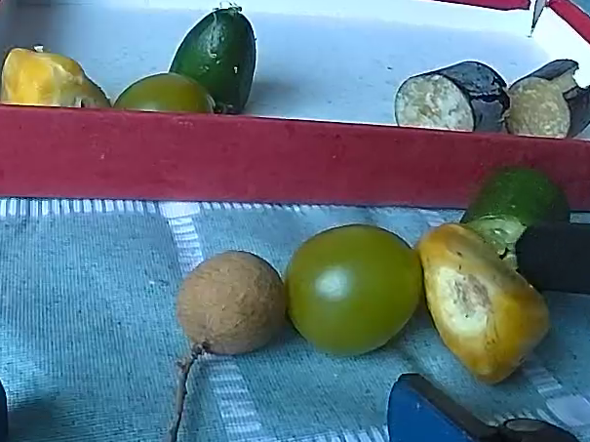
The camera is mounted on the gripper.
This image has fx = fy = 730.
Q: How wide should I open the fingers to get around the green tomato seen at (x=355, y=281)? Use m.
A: around 0.033 m
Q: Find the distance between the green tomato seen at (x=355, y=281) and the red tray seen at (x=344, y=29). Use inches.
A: around 9.2 in
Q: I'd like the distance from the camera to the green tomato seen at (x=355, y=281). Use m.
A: around 0.173 m
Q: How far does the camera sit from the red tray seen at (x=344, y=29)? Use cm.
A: around 37.5 cm
